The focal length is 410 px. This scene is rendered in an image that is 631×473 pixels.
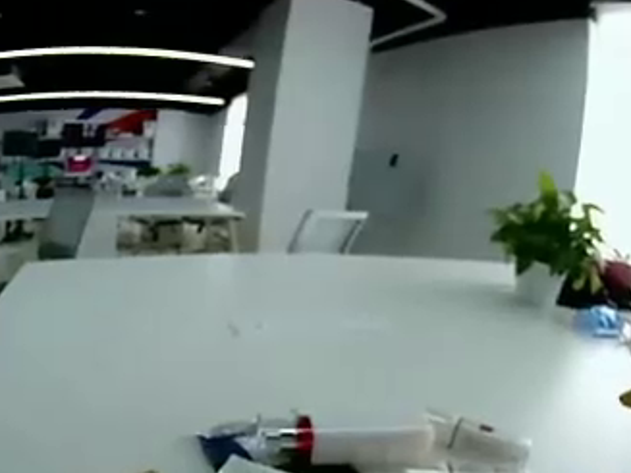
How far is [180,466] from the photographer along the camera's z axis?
0.973ft

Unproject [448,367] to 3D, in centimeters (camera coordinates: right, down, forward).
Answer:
(20.3, 19.3, 57.1)

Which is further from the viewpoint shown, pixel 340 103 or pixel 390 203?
pixel 390 203

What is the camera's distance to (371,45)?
13.098ft

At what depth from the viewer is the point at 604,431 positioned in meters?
0.400

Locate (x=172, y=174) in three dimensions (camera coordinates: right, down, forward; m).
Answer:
(-1.664, -0.778, 4.595)

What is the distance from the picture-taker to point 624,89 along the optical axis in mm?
1924

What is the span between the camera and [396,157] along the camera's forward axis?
11.781 feet

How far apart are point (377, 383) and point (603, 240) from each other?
3.004ft

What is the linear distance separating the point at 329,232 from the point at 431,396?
42.05 inches

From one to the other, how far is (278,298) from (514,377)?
1.578 feet

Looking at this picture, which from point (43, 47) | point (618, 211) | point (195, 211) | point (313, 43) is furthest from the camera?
point (43, 47)

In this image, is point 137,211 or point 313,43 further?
point 313,43

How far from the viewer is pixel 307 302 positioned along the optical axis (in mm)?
825

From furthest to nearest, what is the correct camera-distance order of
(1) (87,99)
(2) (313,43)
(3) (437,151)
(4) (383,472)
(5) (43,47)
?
(1) (87,99), (5) (43,47), (3) (437,151), (2) (313,43), (4) (383,472)

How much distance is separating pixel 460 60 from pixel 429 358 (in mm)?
3149

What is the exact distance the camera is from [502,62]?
2.704 m

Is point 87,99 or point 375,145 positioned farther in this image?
point 87,99

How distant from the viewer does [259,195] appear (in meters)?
2.978

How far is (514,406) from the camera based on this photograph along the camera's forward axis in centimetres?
46.0

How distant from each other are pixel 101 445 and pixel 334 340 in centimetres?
39.9

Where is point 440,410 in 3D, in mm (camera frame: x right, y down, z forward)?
(153, 204, 441)

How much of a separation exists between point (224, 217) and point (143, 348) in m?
2.123
